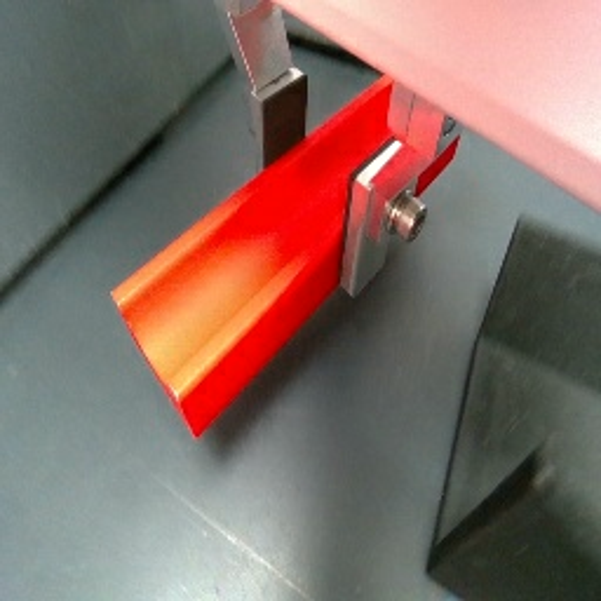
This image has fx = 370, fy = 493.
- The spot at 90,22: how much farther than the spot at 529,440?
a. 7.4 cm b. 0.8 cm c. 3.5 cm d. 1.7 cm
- a
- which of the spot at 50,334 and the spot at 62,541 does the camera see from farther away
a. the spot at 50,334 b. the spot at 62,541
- a
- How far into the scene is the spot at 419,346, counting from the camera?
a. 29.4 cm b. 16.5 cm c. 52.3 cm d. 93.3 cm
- b
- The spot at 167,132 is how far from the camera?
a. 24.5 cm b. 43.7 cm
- a
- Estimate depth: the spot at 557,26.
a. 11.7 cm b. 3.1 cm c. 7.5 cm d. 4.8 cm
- d
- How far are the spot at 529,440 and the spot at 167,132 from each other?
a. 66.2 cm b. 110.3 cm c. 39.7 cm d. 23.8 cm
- d
